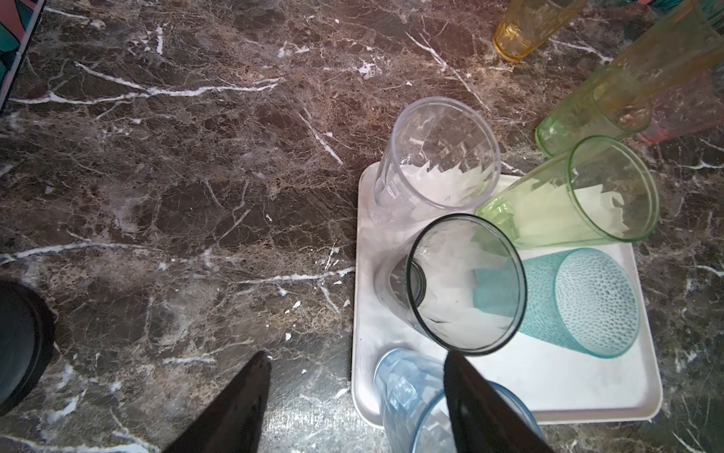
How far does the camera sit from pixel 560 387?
0.984 ft

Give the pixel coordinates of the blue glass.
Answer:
(411, 396)

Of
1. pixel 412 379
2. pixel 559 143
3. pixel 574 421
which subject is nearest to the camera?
pixel 412 379

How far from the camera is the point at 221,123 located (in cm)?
31.0

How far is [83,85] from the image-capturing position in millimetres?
294

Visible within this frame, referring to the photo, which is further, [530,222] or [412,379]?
[530,222]

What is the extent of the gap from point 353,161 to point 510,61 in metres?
0.316

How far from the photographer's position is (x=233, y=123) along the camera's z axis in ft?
1.025

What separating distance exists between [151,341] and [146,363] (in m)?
0.019

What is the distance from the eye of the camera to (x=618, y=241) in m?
0.187

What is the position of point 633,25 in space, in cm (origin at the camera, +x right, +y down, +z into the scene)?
(52.9, -34.5, 48.1)

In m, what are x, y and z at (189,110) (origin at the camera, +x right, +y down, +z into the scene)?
(-0.200, -0.125, 0.308)

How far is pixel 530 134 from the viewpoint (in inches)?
15.10

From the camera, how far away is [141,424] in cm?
23.4

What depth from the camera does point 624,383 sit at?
1.028 ft

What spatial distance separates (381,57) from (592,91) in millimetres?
264

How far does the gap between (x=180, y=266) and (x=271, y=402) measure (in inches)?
6.35

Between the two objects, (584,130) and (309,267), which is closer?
(309,267)
